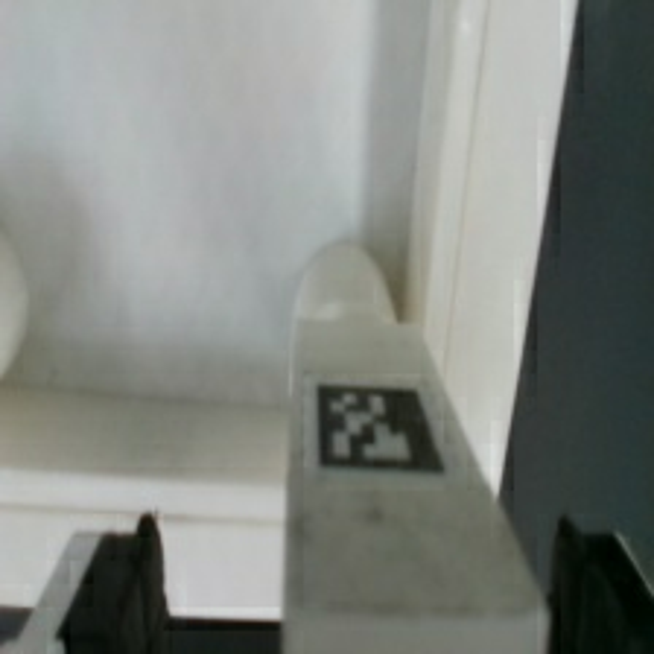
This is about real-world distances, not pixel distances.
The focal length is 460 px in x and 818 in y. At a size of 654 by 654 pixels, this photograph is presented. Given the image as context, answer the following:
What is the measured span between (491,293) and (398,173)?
3.6cm

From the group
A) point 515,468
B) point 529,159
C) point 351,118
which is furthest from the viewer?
point 515,468

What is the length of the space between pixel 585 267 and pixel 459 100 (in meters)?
0.073

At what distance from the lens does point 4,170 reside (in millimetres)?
134

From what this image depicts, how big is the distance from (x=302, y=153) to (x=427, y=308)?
0.046m

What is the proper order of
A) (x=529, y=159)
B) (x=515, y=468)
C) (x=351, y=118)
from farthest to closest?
(x=515, y=468) → (x=351, y=118) → (x=529, y=159)

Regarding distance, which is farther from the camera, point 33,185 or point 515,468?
point 515,468

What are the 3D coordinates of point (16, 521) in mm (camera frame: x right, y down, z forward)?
(-91, 32, 133)

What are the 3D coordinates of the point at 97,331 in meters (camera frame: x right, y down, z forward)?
(-0.075, 0.002, 0.148)

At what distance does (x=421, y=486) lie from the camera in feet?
0.226

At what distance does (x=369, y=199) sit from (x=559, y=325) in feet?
0.239

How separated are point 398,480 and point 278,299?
0.281 ft

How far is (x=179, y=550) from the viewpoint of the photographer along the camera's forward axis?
138 mm

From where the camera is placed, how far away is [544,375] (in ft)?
0.541

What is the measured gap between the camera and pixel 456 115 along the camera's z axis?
0.368 ft

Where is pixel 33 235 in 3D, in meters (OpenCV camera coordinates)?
(-0.090, -0.015, 0.139)

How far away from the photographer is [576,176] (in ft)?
0.485

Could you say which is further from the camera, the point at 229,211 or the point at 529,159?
the point at 229,211

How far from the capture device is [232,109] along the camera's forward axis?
0.440ft

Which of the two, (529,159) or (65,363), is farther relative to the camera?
(65,363)

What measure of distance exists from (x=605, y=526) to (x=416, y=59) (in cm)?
13.2

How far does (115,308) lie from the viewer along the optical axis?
146 millimetres

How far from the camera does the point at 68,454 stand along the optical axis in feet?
0.444
